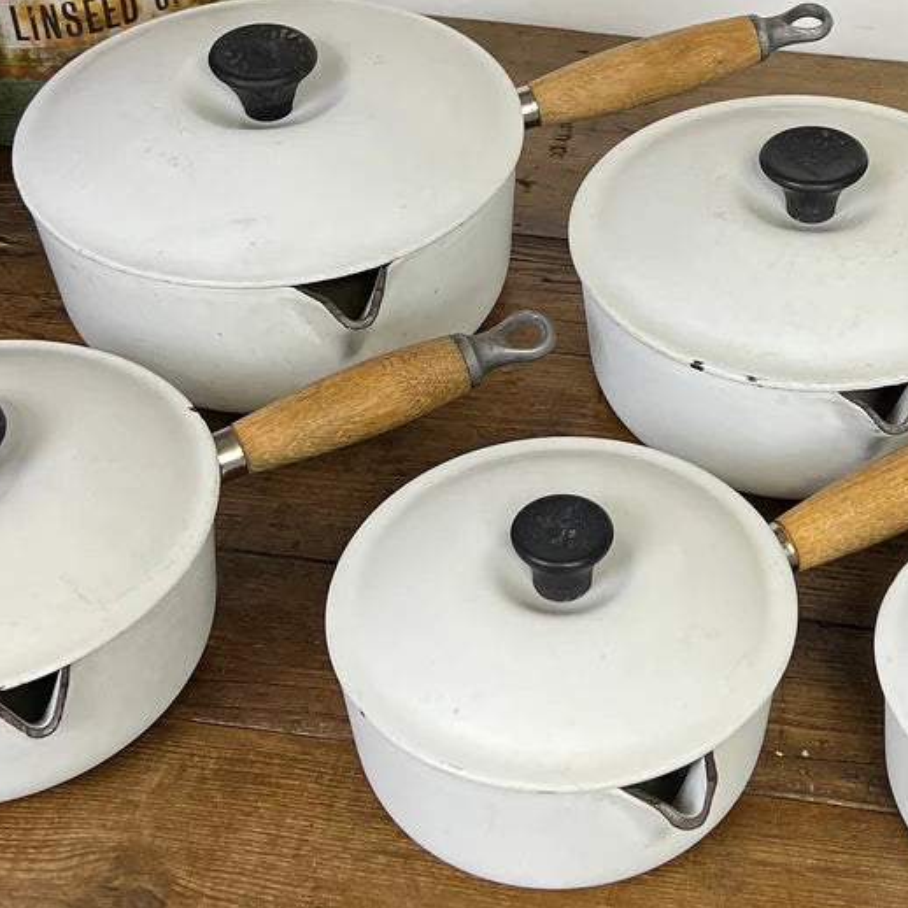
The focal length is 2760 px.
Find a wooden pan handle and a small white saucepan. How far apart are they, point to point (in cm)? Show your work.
Wooden pan handle: at (379, 393), depth ≈ 113.5 cm
Small white saucepan: at (2, 551), depth ≈ 103.8 cm
Gap across the image ≈ 14.2 cm
Depth gap = 113.5 − 103.8 = 9.7 cm
Total distance = √(gap across the image² + depth gap²) = √(14.2² + 9.7²) = 17.2 cm
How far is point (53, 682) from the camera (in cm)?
104.0
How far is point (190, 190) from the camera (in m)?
1.170
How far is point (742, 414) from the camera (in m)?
1.141
